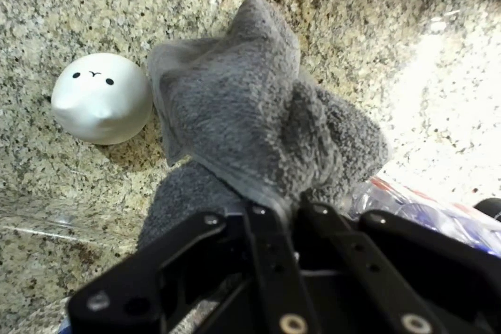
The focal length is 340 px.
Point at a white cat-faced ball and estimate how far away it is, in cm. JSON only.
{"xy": [102, 98], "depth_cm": 37.2}
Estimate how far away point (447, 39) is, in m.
0.503
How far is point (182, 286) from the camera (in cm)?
11.4
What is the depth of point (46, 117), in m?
0.513
